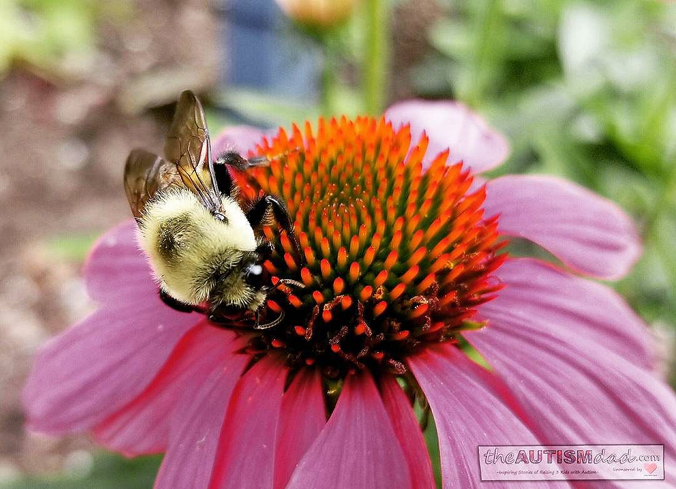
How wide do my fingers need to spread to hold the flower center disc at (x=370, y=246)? 26 mm
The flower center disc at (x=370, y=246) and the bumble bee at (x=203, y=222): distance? 17 mm
